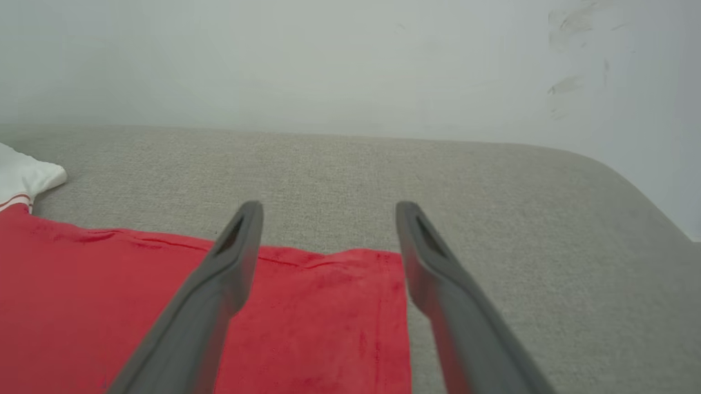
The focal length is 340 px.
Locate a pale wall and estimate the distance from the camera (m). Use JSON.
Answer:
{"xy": [327, 37], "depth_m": 0.472}

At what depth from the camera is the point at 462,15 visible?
454mm

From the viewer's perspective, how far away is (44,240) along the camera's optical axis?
222mm

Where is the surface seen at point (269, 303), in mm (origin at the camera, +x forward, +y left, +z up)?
(198, 48, -63)

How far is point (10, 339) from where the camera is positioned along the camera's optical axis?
16.7cm

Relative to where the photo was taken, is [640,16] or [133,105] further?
[133,105]

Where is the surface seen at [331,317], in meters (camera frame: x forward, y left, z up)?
(0.196, 0.011, -0.070)

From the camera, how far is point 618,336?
0.21 meters

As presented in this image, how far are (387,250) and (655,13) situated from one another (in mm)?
506

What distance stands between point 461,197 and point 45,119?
692 millimetres

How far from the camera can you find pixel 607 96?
1.693 ft

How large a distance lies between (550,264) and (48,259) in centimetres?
34.7

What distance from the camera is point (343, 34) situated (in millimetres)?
469

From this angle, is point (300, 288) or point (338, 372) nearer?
point (338, 372)

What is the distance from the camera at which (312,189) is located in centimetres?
29.3

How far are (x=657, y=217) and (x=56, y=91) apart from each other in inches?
32.26

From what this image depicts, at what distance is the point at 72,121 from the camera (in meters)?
0.55
